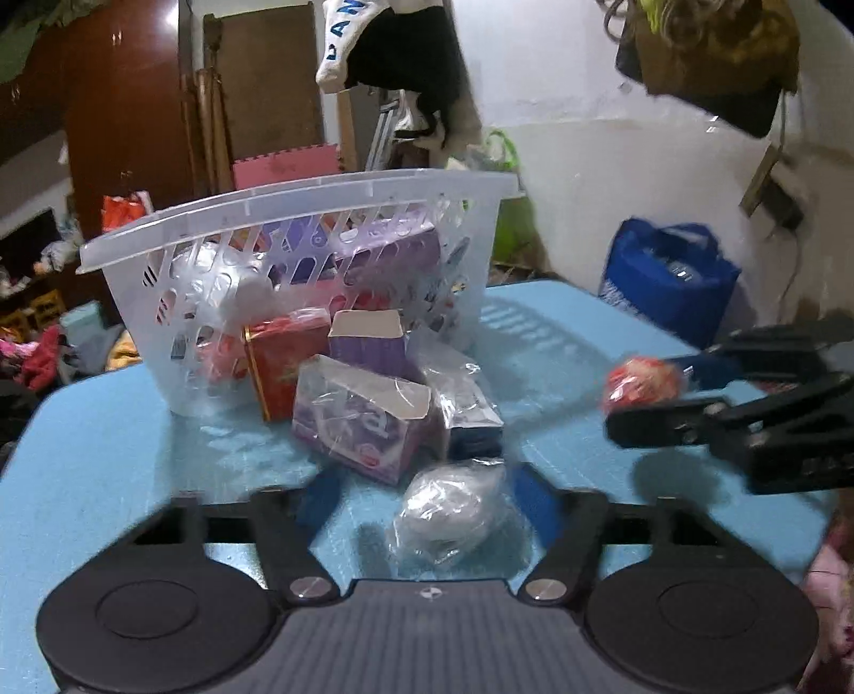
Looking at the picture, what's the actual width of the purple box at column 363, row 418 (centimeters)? around 4.4 centimeters
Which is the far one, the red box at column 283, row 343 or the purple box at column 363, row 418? the red box
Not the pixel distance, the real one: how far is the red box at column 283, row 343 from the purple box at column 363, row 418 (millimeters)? around 71 millimeters
